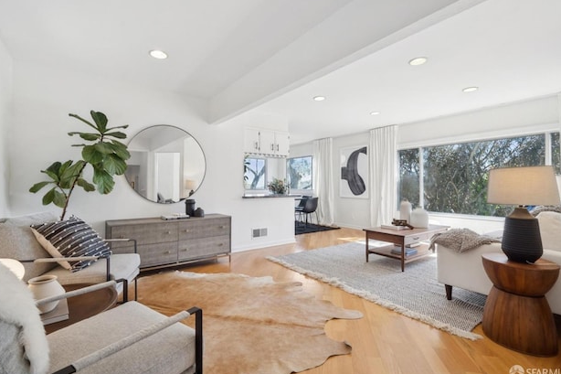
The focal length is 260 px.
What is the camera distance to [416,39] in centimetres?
236

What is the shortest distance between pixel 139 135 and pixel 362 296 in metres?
3.32

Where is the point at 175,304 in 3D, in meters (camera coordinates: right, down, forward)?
(-0.96, 1.08, 2.41)

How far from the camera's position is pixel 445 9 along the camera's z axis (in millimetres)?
1392

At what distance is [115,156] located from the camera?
2.68 meters

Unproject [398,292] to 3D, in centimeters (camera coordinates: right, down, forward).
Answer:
(120, 107, 268)

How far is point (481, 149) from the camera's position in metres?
4.72

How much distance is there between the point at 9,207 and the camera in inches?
109

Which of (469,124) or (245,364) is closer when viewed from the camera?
(245,364)

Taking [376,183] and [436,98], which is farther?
[376,183]

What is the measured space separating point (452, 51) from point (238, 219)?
3.46 m

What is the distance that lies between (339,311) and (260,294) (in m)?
0.77

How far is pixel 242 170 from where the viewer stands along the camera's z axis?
4.33 metres

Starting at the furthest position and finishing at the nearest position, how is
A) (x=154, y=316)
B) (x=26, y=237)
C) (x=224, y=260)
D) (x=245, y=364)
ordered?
1. (x=224, y=260)
2. (x=26, y=237)
3. (x=245, y=364)
4. (x=154, y=316)

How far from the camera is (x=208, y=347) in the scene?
5.69ft

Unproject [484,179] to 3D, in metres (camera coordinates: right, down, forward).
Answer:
(3.60, -0.13, 4.67)

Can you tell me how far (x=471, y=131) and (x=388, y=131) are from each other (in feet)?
4.93

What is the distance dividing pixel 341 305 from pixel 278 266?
1264 mm

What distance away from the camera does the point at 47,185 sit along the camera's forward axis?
2.93 m

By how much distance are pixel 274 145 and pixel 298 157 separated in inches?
146

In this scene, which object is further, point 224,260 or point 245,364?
point 224,260

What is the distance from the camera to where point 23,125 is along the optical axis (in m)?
2.85

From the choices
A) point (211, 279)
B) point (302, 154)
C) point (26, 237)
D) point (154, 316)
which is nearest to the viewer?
point (154, 316)
